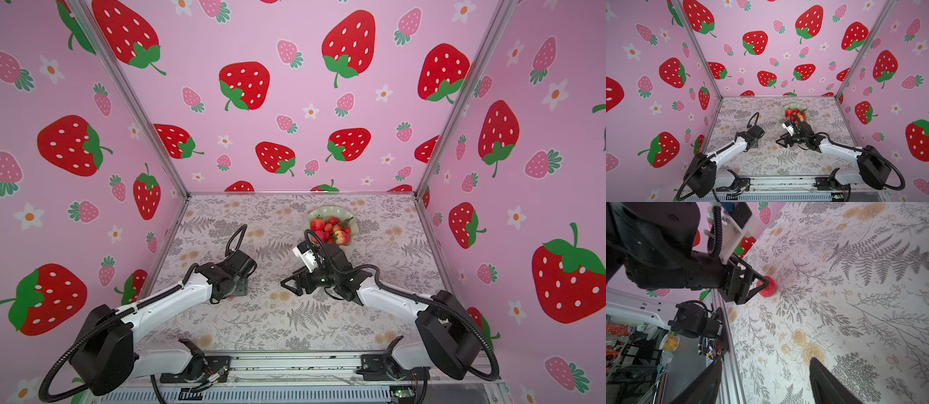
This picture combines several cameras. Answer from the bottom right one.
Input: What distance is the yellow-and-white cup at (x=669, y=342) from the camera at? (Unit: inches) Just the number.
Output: 23.3
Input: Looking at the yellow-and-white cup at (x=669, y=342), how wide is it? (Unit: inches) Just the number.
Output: 3.2
